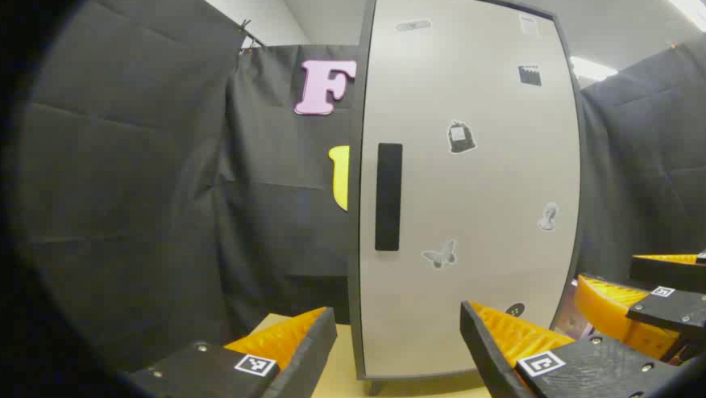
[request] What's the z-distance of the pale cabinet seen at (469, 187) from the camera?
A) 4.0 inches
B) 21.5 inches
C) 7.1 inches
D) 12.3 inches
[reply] D
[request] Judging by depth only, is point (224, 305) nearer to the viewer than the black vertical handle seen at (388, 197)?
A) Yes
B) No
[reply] B
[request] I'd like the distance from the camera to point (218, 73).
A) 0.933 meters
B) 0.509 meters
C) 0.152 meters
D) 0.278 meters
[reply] A
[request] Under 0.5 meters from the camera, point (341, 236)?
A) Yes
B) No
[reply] B
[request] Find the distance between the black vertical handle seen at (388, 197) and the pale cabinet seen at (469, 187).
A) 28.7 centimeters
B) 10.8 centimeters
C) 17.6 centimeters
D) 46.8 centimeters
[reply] B
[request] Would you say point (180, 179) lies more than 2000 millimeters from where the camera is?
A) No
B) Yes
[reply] A
